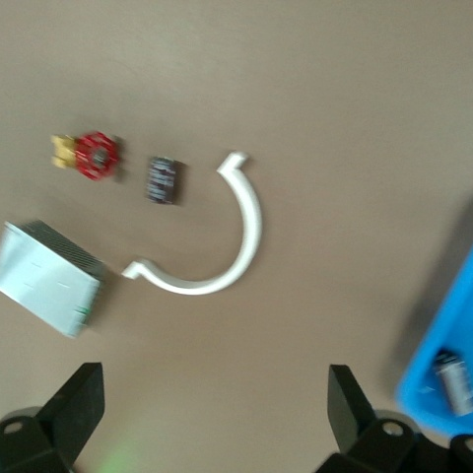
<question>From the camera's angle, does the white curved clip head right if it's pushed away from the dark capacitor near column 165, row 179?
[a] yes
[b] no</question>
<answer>[a]</answer>
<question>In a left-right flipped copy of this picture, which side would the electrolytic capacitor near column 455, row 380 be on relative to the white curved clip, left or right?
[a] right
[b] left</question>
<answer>[b]</answer>
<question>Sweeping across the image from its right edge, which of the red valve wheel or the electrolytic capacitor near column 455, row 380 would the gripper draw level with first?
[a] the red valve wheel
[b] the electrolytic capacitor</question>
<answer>[b]</answer>
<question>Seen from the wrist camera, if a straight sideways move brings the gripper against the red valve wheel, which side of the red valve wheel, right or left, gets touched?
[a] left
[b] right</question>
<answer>[b]</answer>
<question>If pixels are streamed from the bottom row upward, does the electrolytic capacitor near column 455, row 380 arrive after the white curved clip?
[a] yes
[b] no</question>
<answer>[b]</answer>
